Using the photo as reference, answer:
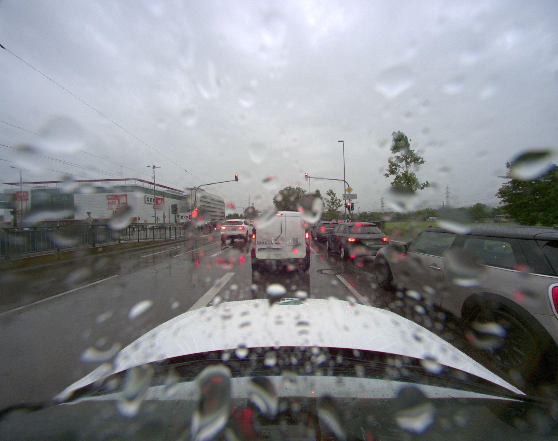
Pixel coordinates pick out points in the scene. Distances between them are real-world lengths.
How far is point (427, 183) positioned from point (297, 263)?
14164 millimetres

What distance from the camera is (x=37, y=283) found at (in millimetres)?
7029

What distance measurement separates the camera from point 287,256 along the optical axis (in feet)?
19.1

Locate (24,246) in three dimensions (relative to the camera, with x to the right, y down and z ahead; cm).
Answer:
(-845, 89, 683)

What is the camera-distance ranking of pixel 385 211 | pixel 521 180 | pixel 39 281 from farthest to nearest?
pixel 521 180 > pixel 385 211 > pixel 39 281

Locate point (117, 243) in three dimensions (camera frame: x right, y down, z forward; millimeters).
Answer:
(-8603, 1223, 10878)

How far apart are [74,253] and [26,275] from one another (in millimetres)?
2117

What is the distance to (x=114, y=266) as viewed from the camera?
10362 mm

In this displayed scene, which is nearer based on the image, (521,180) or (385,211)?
(385,211)

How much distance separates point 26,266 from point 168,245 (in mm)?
7164

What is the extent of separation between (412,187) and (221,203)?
14299 millimetres

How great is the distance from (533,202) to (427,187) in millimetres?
31779

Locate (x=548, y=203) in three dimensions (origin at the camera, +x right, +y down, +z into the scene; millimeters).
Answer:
(34446, -2075, 27089)

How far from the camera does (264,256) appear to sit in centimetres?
584

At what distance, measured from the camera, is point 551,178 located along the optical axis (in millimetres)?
27155

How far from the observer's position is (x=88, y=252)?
889cm

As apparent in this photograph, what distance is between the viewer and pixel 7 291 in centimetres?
618

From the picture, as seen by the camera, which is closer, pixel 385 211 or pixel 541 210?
pixel 385 211

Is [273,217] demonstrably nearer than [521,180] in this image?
Yes

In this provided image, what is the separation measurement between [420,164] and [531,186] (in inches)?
1020

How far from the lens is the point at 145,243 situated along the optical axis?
41.5 ft

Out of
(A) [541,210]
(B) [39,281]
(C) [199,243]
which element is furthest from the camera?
(A) [541,210]

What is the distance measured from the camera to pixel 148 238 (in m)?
13.1
